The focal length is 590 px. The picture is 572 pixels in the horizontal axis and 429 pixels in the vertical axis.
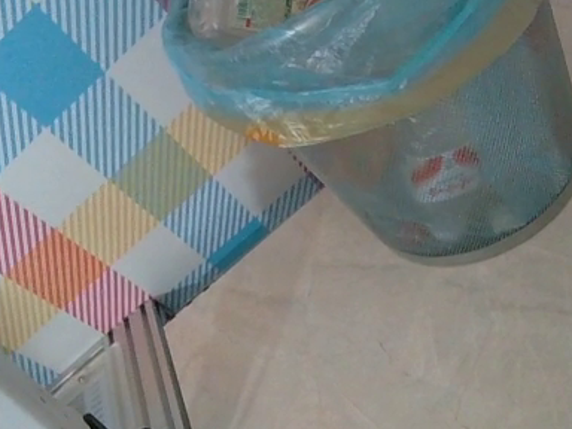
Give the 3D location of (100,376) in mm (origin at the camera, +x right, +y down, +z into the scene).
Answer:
(-238, 207, 735)

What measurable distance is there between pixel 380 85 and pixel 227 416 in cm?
37.0

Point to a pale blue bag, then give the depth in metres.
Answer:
(410, 0), 0.323 metres

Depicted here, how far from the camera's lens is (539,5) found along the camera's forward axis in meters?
0.41

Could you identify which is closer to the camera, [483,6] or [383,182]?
[483,6]

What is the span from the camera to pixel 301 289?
2.034 ft

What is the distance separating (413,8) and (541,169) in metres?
0.21

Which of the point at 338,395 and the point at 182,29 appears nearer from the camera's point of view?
the point at 182,29

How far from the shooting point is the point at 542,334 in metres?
0.44

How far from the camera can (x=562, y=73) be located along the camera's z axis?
46.6 cm

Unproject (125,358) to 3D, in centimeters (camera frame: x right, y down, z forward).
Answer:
(-20.2, 18.1, 72.5)

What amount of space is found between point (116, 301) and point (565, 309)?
0.54m

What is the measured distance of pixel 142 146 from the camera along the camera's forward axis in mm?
667

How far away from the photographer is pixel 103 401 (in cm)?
69.9

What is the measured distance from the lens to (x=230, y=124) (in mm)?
419

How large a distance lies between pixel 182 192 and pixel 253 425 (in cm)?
29.9

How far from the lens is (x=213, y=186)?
72.5cm

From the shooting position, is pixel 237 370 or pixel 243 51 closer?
pixel 243 51
